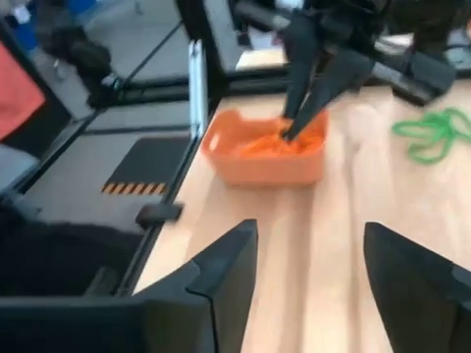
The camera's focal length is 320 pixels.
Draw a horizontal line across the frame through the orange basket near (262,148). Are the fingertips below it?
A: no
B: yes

B

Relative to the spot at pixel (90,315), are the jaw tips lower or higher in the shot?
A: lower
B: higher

B

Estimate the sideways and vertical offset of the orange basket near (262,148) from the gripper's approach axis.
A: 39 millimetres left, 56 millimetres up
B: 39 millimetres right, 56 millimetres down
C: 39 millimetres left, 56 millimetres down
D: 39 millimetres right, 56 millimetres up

C

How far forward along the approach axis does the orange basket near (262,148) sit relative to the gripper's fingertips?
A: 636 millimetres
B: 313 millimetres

B

